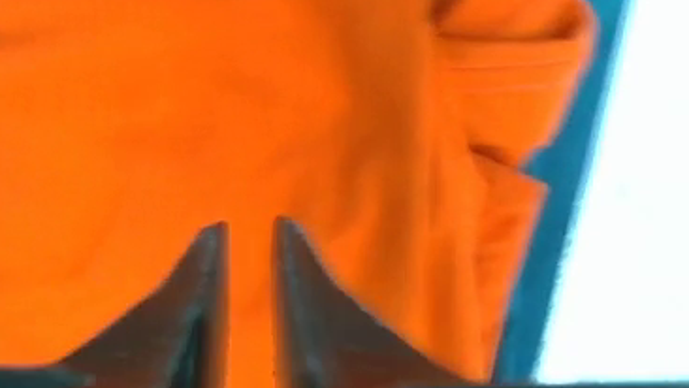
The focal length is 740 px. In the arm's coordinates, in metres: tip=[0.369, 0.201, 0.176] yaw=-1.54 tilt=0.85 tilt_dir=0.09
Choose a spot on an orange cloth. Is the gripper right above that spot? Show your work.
Orange cloth: at (110, 106)
Spot straight below the gripper: (273, 195)
Error right in the picture ≈ -0.053 m
Error up in the picture ≈ 0.030 m
Picture right, in the arm's axes = (cos(yaw), sin(yaw)) = (cos(-1.54), sin(-1.54)) = (0.031, -1.000)
Picture up, in the arm's axes = (-sin(yaw), cos(yaw)) = (1.000, 0.031)
Move = error right · picture right + error up · picture up = -0.053 · (0.031, -1.000) + 0.030 · (1.000, 0.031) = (0.028, 0.054) m
New position = tip + move = (0.369, 0.201) + (0.028, 0.054) = (0.397, 0.255) m
Distance to move = √(0.028² + 0.054²) = 0.061 m
Lined up (within 0.02 m)? 0.061 ≥ 0.02, so no
